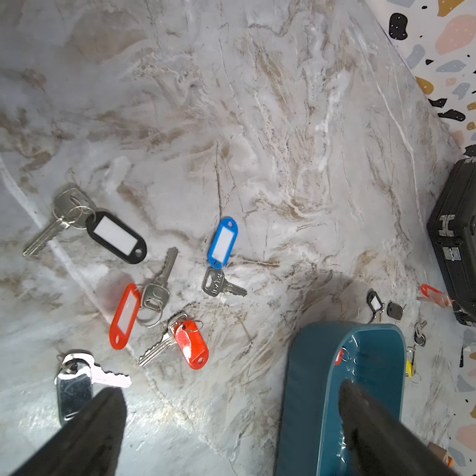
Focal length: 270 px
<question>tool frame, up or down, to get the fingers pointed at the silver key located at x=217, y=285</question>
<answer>down</answer>
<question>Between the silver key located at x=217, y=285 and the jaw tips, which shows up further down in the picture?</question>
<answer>the jaw tips</answer>
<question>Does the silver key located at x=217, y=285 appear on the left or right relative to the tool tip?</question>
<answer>left</answer>
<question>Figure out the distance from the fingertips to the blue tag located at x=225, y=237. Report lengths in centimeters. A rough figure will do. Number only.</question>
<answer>17</answer>
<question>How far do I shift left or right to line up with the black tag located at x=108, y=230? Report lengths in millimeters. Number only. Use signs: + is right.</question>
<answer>-92</answer>
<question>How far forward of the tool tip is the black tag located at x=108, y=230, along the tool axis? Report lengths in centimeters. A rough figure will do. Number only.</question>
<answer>12</answer>
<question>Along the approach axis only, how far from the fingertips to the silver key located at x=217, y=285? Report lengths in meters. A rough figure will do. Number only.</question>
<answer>0.15</answer>
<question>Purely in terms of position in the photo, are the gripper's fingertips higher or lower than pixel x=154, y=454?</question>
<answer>higher</answer>
